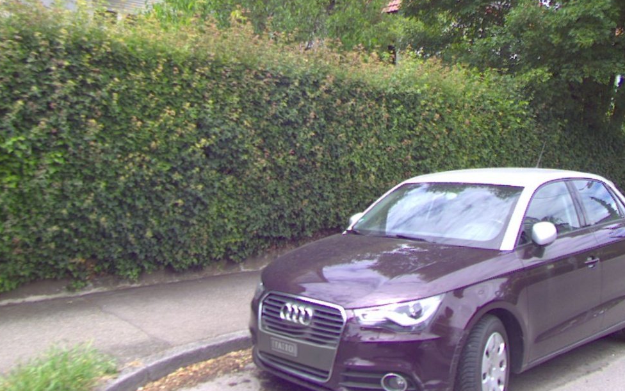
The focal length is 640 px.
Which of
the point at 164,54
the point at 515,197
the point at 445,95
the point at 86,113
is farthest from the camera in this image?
the point at 445,95

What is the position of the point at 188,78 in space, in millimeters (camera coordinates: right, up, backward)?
(-1267, 1147, -6362)

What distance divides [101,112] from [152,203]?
3.30ft

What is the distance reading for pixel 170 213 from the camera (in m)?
6.34

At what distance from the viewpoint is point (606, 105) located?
14822mm

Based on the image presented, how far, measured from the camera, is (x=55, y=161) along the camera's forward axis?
5430 millimetres

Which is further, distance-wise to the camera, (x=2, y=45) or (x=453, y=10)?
(x=453, y=10)

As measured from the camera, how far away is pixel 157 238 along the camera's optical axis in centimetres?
637

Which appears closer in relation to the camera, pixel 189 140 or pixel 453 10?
pixel 189 140

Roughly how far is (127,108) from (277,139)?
6.24 feet

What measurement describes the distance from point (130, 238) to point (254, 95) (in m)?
2.04

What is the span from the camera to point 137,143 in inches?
234

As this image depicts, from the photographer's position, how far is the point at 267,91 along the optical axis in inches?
278

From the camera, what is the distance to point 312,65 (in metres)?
7.64

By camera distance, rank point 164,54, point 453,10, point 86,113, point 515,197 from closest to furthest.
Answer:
point 515,197 → point 86,113 → point 164,54 → point 453,10

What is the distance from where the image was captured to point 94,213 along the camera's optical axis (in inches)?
223

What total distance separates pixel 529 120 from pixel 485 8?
3.88m

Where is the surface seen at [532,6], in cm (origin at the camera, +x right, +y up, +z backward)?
(360, 300, -1051)

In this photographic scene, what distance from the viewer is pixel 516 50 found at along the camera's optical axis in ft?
37.6

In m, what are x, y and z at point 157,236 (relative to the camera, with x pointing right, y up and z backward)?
(-1.57, -0.40, -6.37)

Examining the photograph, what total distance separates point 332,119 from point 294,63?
0.92 meters

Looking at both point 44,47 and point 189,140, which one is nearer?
point 44,47

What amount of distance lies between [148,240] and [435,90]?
16.1ft
